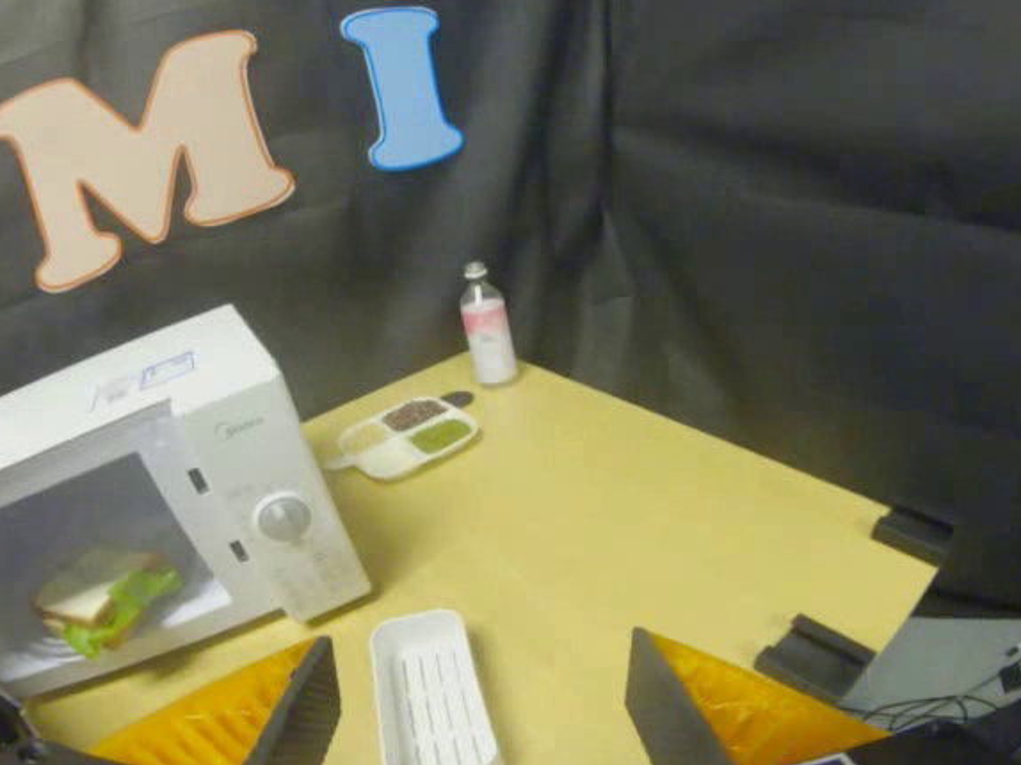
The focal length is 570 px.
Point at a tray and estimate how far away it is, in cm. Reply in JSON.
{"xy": [434, 675], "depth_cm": 38.1}
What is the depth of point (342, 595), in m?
0.47
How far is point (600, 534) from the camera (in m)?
0.51
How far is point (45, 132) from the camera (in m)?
0.47
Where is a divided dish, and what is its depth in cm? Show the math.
Location: (402, 438)
Opposite edges: (342, 467), (465, 411)
Span in pixels = √((465 - 342)² + (467 - 411)²) = 135 px
True span ≈ 17.7 cm
Depth = focal length × true span / span in pixels = 570 × 17.7 / 135 = 74.7 cm
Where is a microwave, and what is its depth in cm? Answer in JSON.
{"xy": [114, 502], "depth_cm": 59.9}
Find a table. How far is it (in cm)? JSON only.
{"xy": [650, 502], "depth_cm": 53.3}
